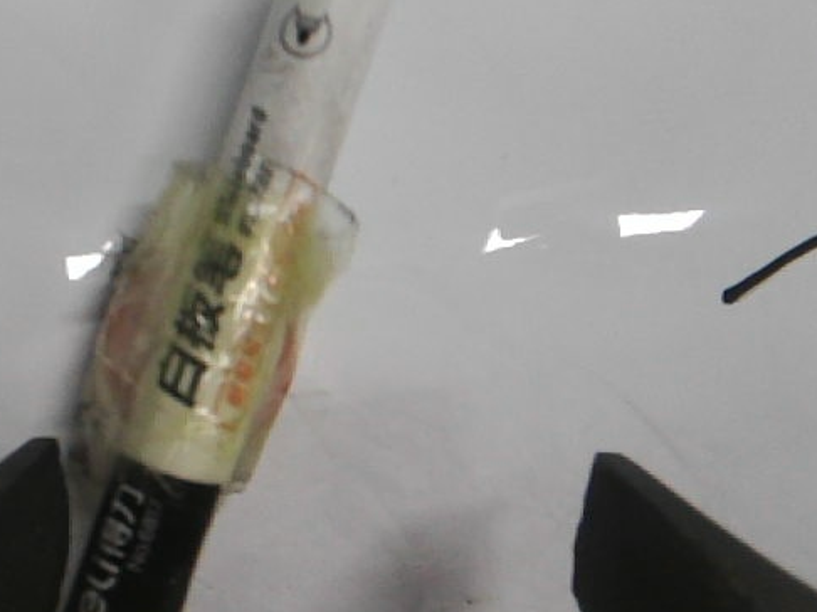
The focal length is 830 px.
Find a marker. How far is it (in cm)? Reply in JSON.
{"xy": [187, 404], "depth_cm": 10.3}
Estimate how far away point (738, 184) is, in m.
0.16
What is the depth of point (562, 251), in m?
0.15
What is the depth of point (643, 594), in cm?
9.7
